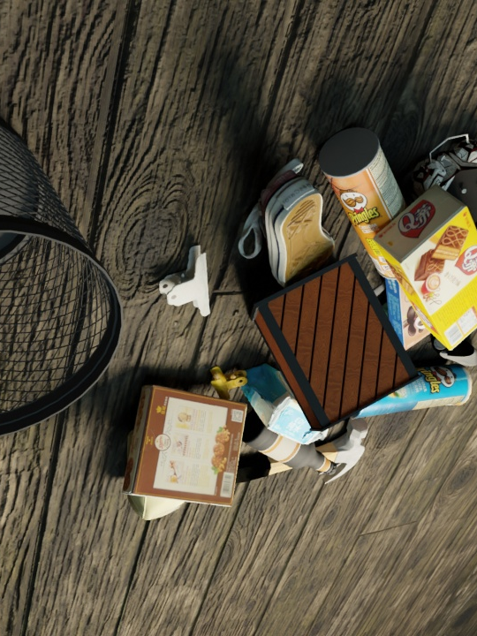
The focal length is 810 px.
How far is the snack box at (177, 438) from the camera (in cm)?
108.9
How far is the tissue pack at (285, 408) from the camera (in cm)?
118.5
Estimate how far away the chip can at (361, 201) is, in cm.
102.3
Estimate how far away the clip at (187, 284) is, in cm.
99.2
